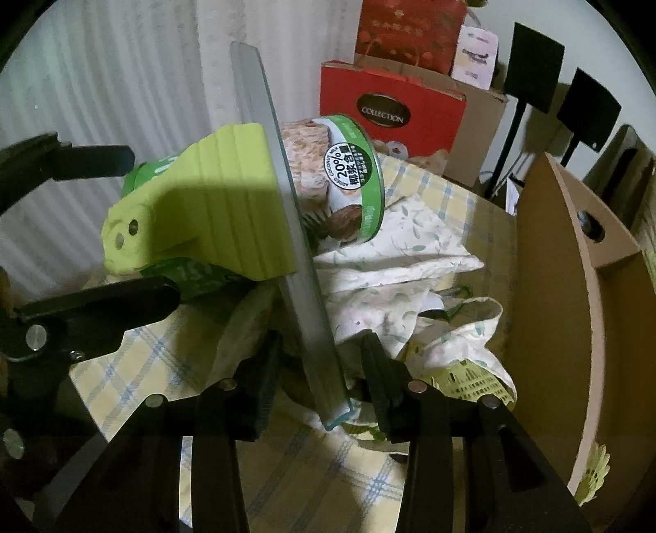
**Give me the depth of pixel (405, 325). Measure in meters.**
Approx. 0.110 meters

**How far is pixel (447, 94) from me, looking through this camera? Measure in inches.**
Approx. 13.5 inches

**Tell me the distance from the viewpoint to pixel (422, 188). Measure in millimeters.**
Approx. 248 millimeters

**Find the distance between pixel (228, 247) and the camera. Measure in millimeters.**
Approx. 94 millimeters

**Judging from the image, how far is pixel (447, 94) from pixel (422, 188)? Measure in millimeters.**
Approx. 287 millimeters

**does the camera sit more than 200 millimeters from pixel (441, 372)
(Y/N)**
N

